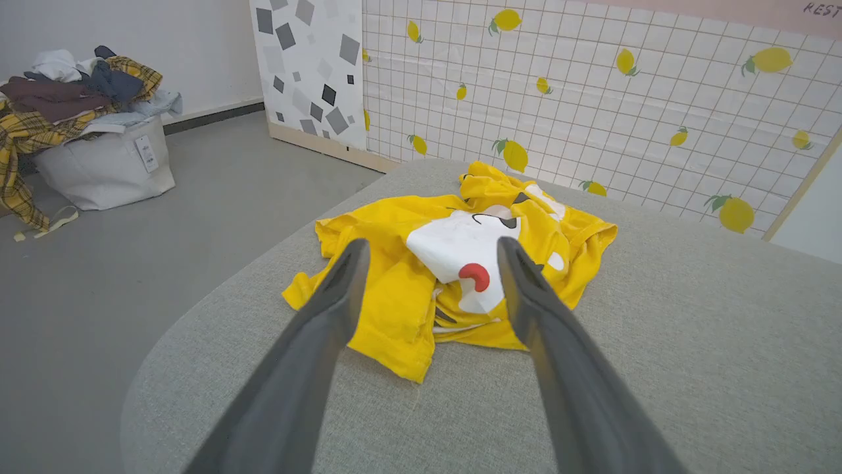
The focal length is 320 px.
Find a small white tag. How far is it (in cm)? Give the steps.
Position in the image: (145, 147)
Endpoints: (140, 137), (153, 170)
Apparent span = sqrt((153 - 140)**2 + (170 - 137)**2) = 35 px
Actual span ~ 10.7 cm
Distance from the camera = focal length * actual span / apparent span = 320 * 10.7 / 35 = 97.8 cm
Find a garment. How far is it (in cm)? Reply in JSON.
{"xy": [434, 301], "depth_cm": 23.3}
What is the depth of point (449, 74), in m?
0.96
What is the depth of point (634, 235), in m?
0.37
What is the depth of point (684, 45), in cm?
69.0
